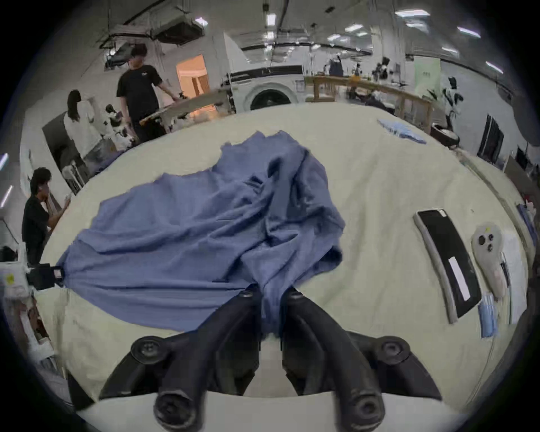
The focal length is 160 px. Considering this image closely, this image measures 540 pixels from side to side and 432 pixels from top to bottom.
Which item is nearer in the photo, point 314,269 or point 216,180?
point 314,269

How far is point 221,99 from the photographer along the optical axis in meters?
1.18

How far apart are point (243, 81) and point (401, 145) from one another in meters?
1.23

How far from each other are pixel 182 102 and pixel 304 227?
154.8 cm

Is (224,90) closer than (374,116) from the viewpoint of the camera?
No

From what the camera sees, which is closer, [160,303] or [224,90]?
[160,303]

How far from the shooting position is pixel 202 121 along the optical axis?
1.54 m

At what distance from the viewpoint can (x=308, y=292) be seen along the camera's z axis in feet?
0.48

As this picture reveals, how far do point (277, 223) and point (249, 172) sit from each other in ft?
0.34

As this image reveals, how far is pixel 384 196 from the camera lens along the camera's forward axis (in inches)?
8.09

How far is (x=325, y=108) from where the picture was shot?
61.5cm

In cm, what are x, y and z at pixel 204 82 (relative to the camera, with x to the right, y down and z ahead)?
(-244.1, -496.0, 425.2)

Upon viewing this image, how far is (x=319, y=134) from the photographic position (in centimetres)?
38.0

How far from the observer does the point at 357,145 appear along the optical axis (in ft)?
1.06

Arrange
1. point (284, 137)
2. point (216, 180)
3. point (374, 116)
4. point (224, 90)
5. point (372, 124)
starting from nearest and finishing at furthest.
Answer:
point (216, 180)
point (284, 137)
point (372, 124)
point (374, 116)
point (224, 90)

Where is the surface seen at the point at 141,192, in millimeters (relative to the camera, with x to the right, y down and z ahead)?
(-298, -55, 291)

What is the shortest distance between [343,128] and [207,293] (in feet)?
1.71

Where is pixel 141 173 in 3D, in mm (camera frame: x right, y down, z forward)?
(-424, -141, 404)

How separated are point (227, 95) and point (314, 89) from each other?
30.48 inches

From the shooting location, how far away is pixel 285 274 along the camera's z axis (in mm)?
173

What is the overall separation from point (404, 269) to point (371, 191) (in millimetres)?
127

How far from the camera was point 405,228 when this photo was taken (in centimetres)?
16.4

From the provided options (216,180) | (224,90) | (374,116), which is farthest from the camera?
(224,90)
